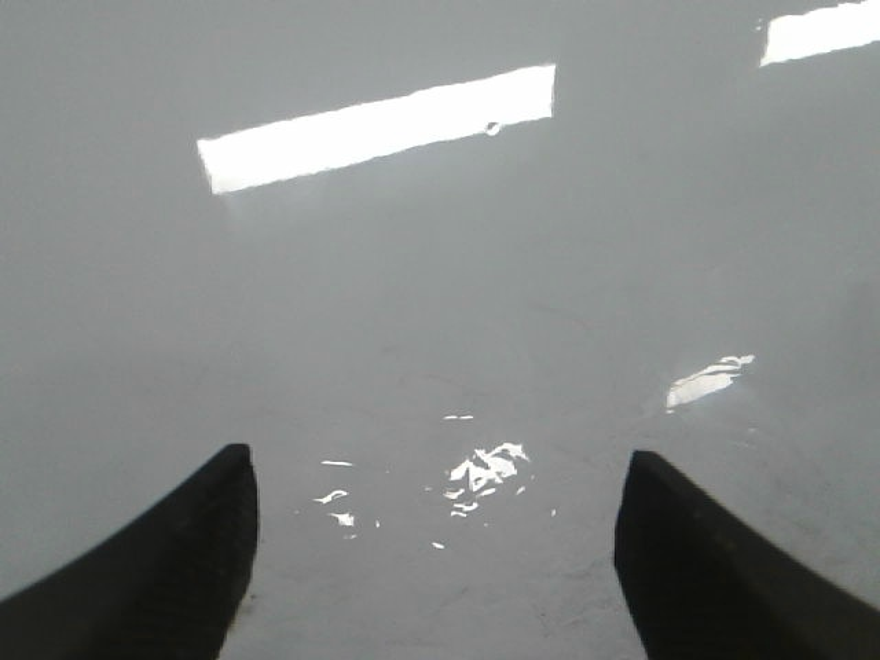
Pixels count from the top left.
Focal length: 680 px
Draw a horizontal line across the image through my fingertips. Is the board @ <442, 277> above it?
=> yes
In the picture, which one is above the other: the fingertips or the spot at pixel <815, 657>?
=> the fingertips
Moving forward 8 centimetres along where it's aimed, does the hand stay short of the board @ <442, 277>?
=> yes
